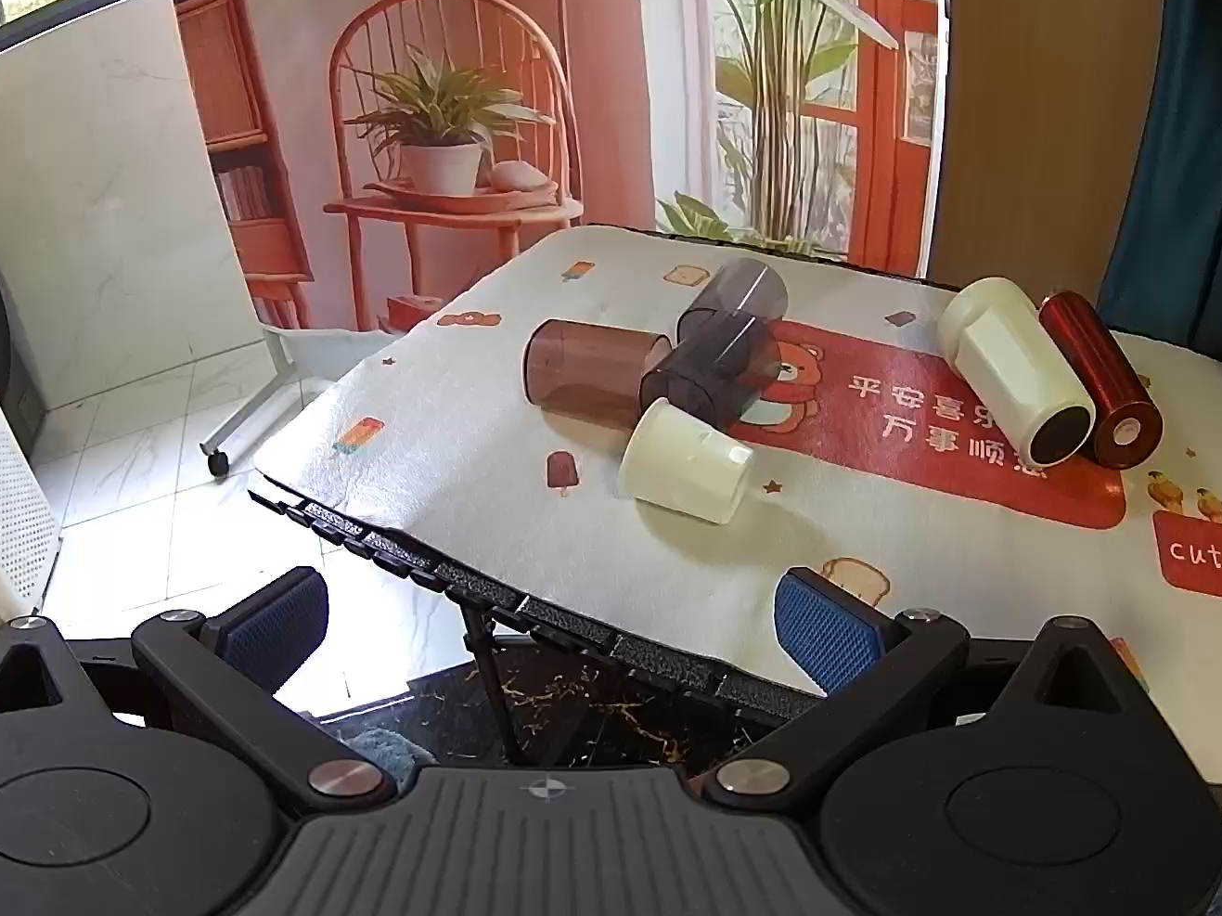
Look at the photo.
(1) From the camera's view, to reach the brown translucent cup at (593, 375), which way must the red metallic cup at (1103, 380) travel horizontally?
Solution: left
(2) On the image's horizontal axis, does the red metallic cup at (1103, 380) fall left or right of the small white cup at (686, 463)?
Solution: right
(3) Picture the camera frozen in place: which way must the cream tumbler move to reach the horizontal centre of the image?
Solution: left
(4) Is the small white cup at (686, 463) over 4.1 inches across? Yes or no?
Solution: no
